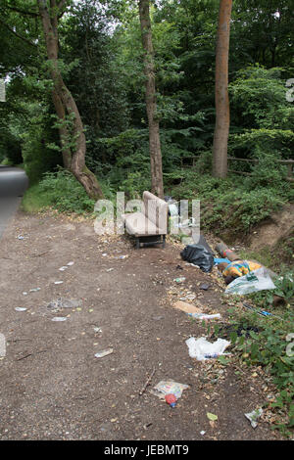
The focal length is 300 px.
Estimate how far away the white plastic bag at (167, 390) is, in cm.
271.5
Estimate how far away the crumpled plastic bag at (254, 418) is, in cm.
235.4
